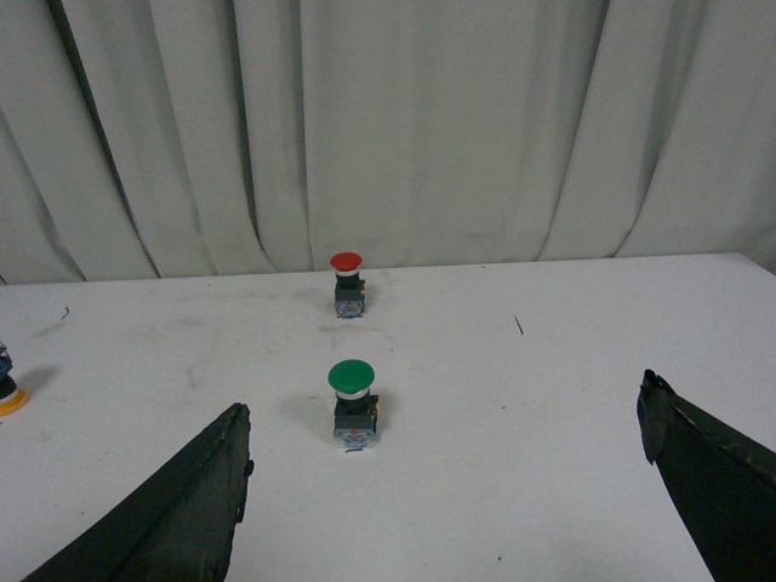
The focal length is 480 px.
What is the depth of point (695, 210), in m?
0.67
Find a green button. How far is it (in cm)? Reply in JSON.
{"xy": [352, 376], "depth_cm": 39.4}
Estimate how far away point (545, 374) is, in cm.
50.5
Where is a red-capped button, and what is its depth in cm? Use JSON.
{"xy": [346, 261], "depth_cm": 57.9}
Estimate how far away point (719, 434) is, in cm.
8.1
